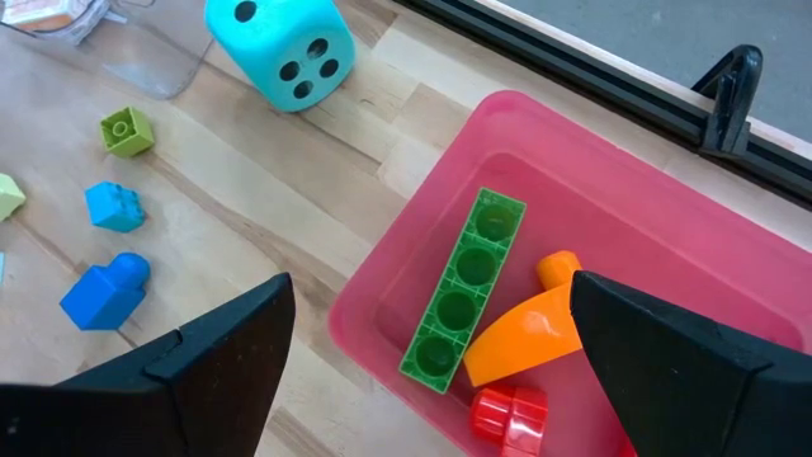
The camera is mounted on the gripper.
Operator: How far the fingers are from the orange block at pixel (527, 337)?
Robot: 157 mm
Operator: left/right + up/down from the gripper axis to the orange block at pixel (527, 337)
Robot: Right 63 mm, down 92 mm
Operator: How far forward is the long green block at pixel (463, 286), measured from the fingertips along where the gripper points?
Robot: 132 mm
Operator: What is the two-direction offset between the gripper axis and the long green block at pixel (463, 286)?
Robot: Right 26 mm, down 69 mm
